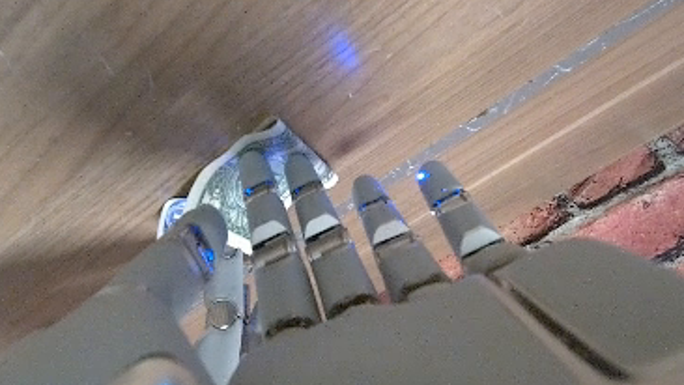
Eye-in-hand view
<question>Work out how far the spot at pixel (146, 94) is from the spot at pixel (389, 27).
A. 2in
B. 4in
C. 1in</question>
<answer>B. 4in</answer>
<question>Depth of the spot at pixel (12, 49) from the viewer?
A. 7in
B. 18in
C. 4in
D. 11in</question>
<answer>C. 4in</answer>
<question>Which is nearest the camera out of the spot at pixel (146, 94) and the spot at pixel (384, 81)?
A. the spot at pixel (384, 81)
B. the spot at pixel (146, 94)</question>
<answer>B. the spot at pixel (146, 94)</answer>
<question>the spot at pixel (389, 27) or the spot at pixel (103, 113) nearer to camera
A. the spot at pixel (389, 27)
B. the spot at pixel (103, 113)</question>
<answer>B. the spot at pixel (103, 113)</answer>
